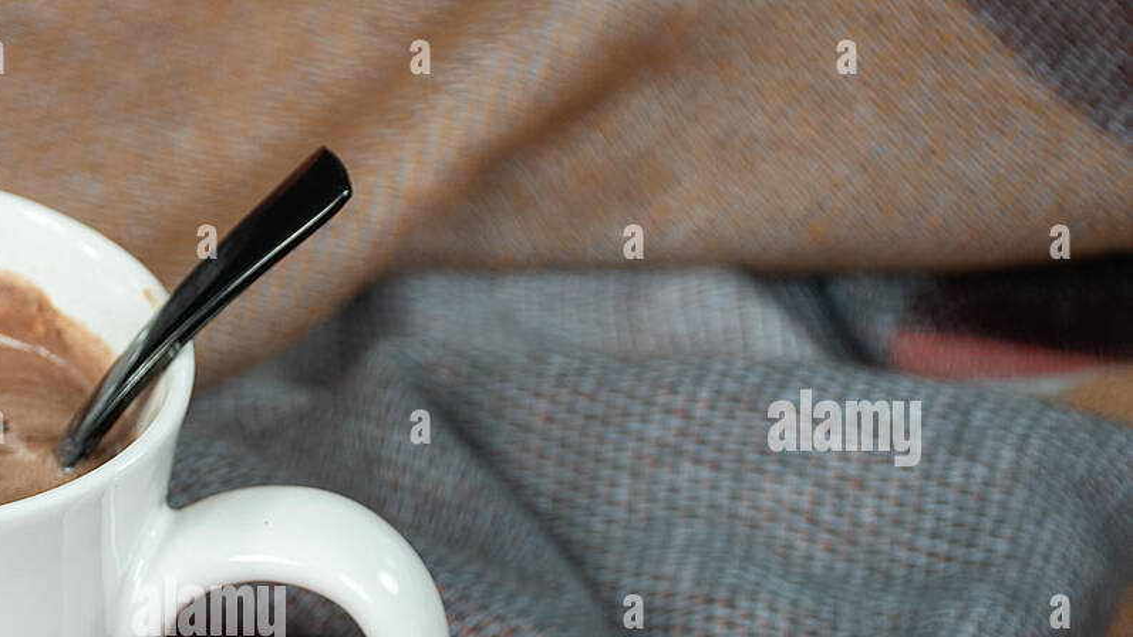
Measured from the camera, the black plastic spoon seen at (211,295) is 365 millimeters away.
